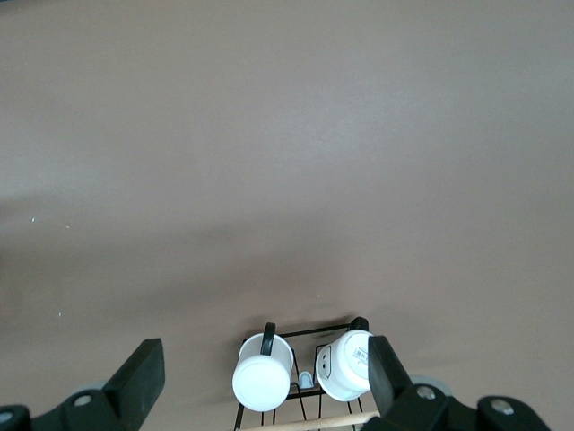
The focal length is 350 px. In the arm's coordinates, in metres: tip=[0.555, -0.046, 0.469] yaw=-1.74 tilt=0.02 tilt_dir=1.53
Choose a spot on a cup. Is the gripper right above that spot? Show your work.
Cup: at (262, 376)
Going straight down, the gripper lands at: (286, 219)
Gap right in the picture ≈ -0.036 m
Gap up in the picture ≈ -0.221 m
Picture right, in the arm's axes = (cos(yaw), sin(yaw)) = (cos(-1.74), sin(-1.74)) = (-0.168, -0.986)
Picture up, in the arm's axes = (-sin(yaw), cos(yaw)) = (0.986, -0.168)
Move = gap right × picture right + gap up × picture up = -0.036 × (-0.168, -0.986) + (-0.221) × (0.986, -0.168) = (-0.212, 0.073) m
New position = tip + move = (0.555, -0.046) + (-0.212, 0.073) = (0.343, 0.027) m
Distance to move = √((-0.212)² + 0.073²) = 0.224 m
Lined up (within 0.02 m)? 0.224 ≥ 0.02, so no
